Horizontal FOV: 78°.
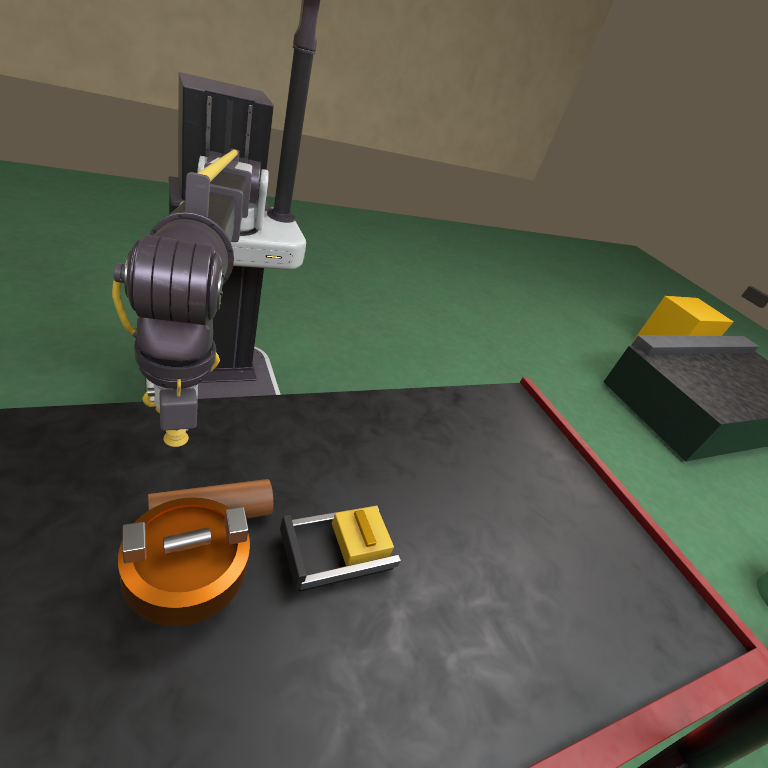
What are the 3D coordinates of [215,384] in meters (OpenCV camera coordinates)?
(-0.650, 0.002, 1.834)

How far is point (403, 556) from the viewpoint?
765 mm

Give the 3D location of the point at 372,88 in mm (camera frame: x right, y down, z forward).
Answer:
(-149, -3823, 6149)

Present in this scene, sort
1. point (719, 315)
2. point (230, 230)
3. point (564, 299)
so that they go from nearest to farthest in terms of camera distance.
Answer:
1. point (230, 230)
2. point (719, 315)
3. point (564, 299)

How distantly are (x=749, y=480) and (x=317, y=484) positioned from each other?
298.8 centimetres

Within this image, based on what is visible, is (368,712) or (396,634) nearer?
(368,712)

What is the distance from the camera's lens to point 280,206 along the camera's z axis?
4.878 ft

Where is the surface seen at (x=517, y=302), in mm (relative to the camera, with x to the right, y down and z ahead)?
(1084, -662, 3858)

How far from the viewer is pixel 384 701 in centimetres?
59.7

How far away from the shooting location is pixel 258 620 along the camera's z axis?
2.071 ft

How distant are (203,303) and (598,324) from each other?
4084mm

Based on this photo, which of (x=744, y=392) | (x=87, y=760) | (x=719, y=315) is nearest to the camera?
(x=87, y=760)

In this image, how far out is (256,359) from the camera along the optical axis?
2017mm

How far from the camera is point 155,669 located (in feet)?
1.833

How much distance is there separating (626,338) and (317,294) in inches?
100.45

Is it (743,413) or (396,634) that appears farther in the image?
(743,413)

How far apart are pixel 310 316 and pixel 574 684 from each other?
2446 mm

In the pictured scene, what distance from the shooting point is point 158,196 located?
359.0 cm

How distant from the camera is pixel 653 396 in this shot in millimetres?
2856

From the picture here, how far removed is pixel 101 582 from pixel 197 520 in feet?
0.469

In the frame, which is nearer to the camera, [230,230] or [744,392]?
[230,230]

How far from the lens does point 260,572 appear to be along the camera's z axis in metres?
0.682

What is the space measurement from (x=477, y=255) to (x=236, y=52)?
3.727 meters
